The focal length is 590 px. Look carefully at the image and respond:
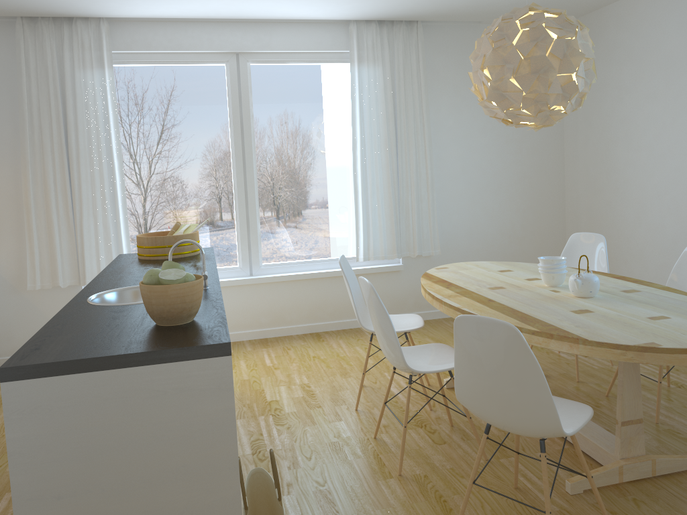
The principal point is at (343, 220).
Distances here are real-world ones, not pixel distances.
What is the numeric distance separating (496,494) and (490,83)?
1895mm

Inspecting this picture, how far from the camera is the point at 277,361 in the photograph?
4.51m

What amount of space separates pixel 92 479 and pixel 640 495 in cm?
217

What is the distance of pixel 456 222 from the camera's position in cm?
554

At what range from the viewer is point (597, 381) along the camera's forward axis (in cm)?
379

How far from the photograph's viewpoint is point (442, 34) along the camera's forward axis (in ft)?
17.6

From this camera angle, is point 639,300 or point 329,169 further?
point 329,169

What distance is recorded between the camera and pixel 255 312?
5155 mm

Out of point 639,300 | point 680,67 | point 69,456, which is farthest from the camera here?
point 680,67

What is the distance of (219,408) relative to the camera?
170 centimetres

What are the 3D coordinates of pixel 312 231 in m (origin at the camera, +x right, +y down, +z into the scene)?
(-0.27, 0.10, 5.32)

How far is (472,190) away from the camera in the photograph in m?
5.55

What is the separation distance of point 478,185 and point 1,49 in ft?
13.6

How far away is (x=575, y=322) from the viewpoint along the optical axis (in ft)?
8.30

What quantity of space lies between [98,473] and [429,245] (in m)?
4.07

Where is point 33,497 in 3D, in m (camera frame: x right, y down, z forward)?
(-0.83, 0.75, 1.60)

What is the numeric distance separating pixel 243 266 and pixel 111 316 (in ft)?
10.1

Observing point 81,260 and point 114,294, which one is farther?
point 81,260

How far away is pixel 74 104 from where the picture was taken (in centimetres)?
465

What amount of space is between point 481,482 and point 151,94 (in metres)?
3.86

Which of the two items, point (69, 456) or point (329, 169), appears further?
point (329, 169)

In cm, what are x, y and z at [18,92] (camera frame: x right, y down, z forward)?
(-249, -98, 455)

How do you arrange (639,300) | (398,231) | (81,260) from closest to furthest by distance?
(639,300), (81,260), (398,231)
